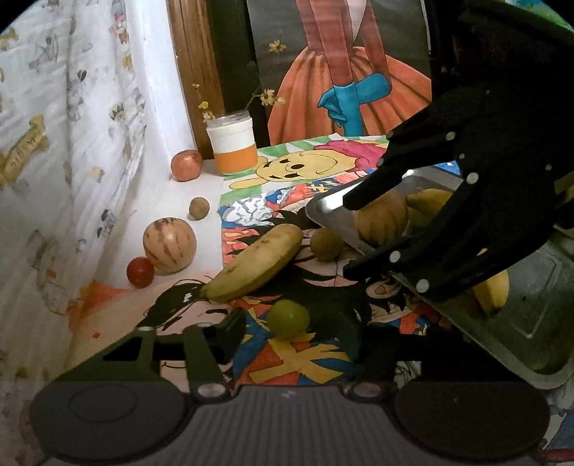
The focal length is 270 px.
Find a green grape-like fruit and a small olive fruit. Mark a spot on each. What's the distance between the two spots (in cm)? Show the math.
Green grape-like fruit: at (288, 319), depth ≈ 15.9 cm
Small olive fruit: at (326, 243), depth ≈ 21.9 cm
Difference across the image ≈ 5.6 cm
Depth difference = 21.9 - 15.9 = 6.0 cm
Straight-line distance = √(difference across the image² + depth difference²) = √(5.6² + 6.0²) = 8.2 cm
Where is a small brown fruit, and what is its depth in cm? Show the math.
Position in the image: (199, 208)
Edge pixels: (198, 220), (199, 196)
Size in pixels = √((199 - 198)² + (220 - 196)²) = 24 px
True size ≈ 3.1 cm
Distance from the camera = focal length · true size / size in pixels = 270 · 3.1 / 24 = 34.9 cm
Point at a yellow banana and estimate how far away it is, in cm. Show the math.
Position in the image: (254, 263)
Edge pixels: (241, 251), (267, 282)
Size in pixels = √((267 - 241)² + (282 - 251)²) = 40 px
True size ≈ 3.0 cm
Distance from the camera = focal length · true size / size in pixels = 270 · 3.0 / 40 = 20.2 cm
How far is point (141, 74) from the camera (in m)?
0.374
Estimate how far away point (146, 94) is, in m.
0.405
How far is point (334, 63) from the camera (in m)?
0.647
